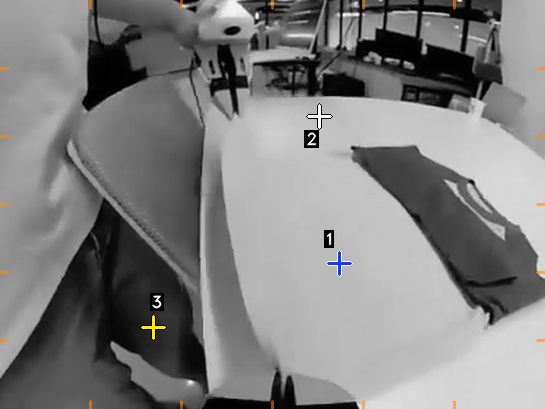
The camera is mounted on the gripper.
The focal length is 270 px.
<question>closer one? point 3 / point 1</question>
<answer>point 1</answer>
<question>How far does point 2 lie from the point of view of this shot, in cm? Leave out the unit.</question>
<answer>62.0</answer>
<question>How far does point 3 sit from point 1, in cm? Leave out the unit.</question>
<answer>31.8</answer>
